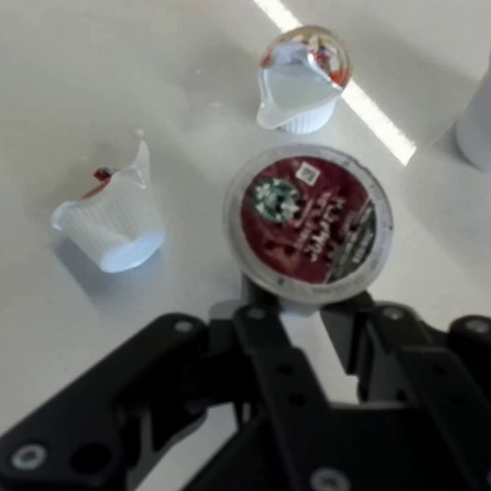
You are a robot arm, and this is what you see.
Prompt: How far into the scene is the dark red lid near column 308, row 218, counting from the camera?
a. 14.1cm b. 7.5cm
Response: a. 14.1cm

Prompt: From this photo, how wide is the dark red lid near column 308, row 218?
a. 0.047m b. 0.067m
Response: a. 0.047m

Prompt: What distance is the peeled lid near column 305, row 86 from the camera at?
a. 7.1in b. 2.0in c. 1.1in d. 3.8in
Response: a. 7.1in

